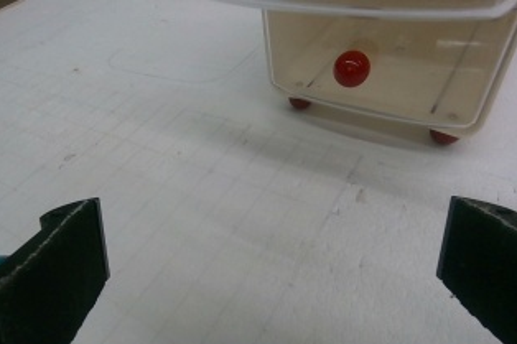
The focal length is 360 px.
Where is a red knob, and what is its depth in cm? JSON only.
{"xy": [351, 68], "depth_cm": 16.9}
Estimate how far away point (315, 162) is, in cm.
21.0
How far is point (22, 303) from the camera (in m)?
0.062
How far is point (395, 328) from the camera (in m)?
0.140
